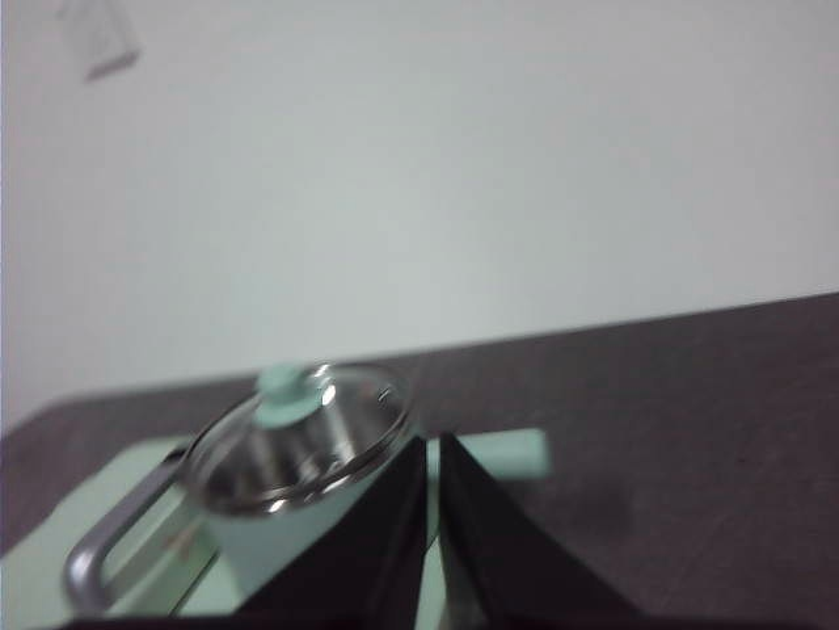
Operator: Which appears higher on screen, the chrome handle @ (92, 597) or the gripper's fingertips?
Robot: the gripper's fingertips
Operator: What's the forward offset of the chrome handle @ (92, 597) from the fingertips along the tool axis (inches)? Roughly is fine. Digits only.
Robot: 7
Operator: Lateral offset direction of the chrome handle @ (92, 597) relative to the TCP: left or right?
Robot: left
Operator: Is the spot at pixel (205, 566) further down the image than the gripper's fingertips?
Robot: yes
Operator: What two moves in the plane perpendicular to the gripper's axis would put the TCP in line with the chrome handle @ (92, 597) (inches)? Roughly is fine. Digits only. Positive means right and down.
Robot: -8, 8
